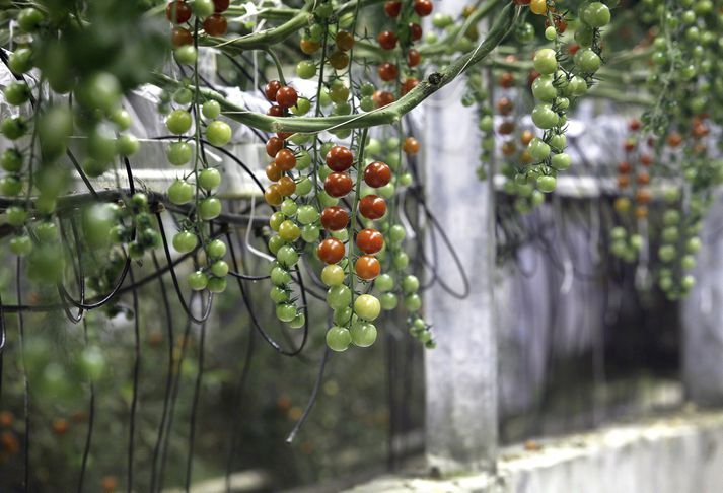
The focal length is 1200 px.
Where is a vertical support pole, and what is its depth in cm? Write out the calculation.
Location: (448, 312)
Edges: (452, 0), (464, 471)
Apparent size = √((464 - 452)² + (471 - 0)²) = 471 px
Real size ≈ 82.0 cm
Distance from the camera = focal length · real size / apparent size = 1200 · 82.0 / 471 = 208.9 cm
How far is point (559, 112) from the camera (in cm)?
143.6
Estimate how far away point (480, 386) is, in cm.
208.7
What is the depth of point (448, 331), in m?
2.094
